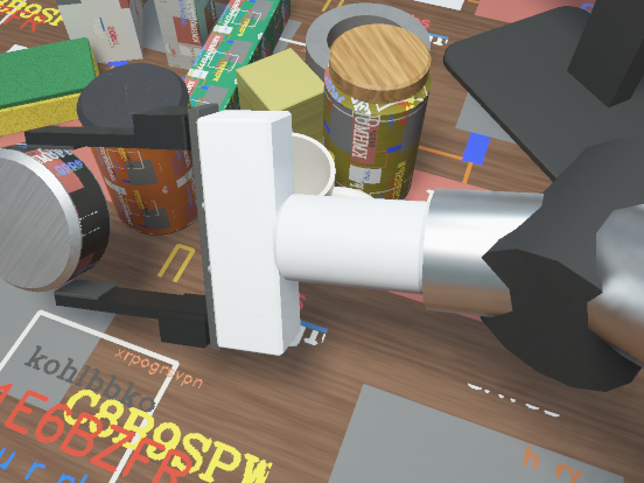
Between the box at (239, 41) and the can at (138, 174), what's the distance in centimetres? Return JSON.
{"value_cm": 19.8}

What's the depth to the box at (239, 41) in centimetres? Return JSON.
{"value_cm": 56.1}

Please tell me the depth of the can at (138, 174) as seen from the camera. [centimetres] Return JSON.
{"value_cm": 42.2}

The spot at pixel (307, 155) and the sponge at (28, 86): which is further from the camera? Return JSON.
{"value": "sponge at (28, 86)"}

what depth is the spot at pixel (28, 319) at
[centimetres] Return JSON.
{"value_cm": 44.0}

Estimate depth: the spot at pixel (595, 35). [centimetres] Return JSON.
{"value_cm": 54.1}

